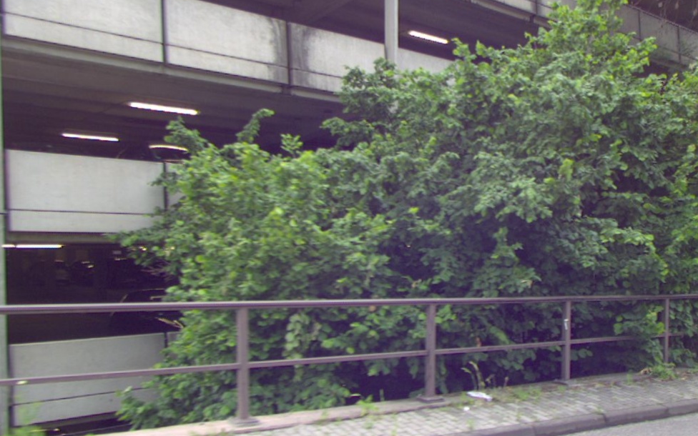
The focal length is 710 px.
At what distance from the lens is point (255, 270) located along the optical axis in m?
7.50

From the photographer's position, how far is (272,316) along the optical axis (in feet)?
24.5

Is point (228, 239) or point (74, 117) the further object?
point (74, 117)

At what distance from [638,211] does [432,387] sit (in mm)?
3877

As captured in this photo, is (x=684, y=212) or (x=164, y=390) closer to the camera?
(x=164, y=390)

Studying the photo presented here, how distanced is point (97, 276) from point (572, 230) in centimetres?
2650

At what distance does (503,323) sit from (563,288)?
1.15 metres

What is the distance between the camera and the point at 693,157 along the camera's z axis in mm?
11042

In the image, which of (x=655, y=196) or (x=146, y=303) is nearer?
(x=146, y=303)

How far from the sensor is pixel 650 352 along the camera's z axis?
9.07 metres

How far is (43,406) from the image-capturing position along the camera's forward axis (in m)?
11.4

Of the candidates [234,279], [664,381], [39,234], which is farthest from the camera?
[39,234]

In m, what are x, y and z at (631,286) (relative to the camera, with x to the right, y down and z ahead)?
(3.66, 0.85, 8.88)

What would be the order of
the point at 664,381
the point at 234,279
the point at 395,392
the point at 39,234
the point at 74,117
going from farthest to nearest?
the point at 74,117
the point at 39,234
the point at 395,392
the point at 664,381
the point at 234,279

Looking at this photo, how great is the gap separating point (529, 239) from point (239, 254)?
3683 mm

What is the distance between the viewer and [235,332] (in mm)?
7265

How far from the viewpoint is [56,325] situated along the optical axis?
71.3 feet

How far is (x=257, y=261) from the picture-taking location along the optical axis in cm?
738

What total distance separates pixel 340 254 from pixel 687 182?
499 cm

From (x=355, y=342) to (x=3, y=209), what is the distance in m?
6.40

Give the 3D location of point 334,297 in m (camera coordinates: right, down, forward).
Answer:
(-0.15, 0.83, 7.67)

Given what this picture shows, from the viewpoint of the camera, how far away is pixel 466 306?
8.06 meters

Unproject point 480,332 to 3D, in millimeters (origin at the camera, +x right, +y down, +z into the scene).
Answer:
(1564, 1310, 8269)
